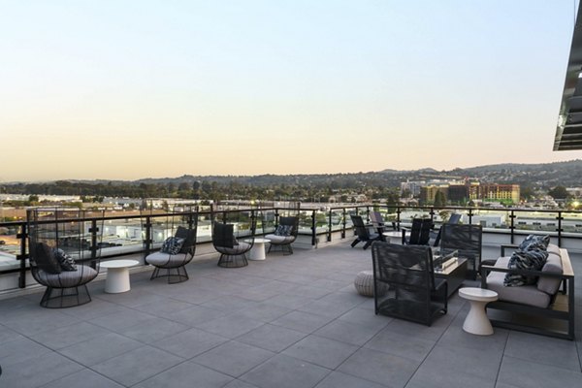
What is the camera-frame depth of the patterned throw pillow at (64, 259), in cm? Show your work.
Edges: (58, 248), (69, 271)
Real span parallel to the image plane: about 33.9 cm
Span in pixels = sqrt((69 - 58)^2 + (271 - 248)^2) = 25 px
Focal length: about 360 px
Depth = focal length * real span / span in pixels = 360 * 33.9 / 25 = 488.2 cm
